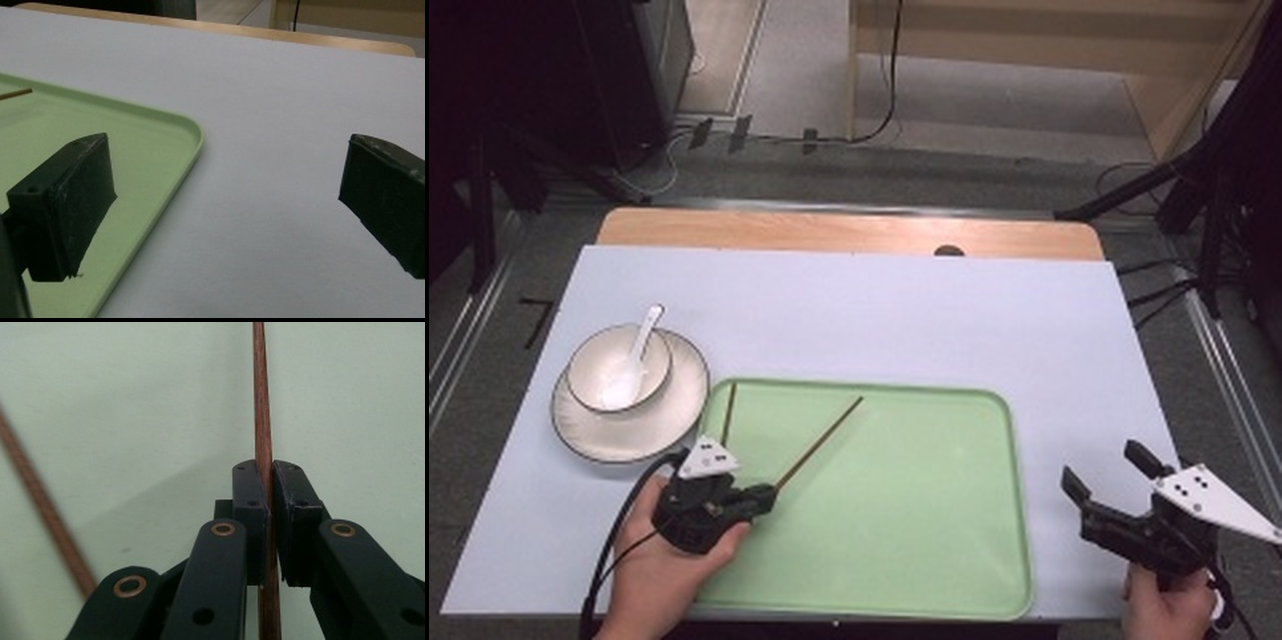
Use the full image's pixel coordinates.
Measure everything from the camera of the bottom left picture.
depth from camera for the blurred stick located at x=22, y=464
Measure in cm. approximately 11.9 cm
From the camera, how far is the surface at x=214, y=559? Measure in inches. approximately 2.4 in
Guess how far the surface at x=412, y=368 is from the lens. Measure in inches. approximately 7.2 in
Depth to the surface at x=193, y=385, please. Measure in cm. approximately 14.7 cm
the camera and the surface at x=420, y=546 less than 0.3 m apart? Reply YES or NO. YES
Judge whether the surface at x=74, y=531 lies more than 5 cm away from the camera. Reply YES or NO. YES
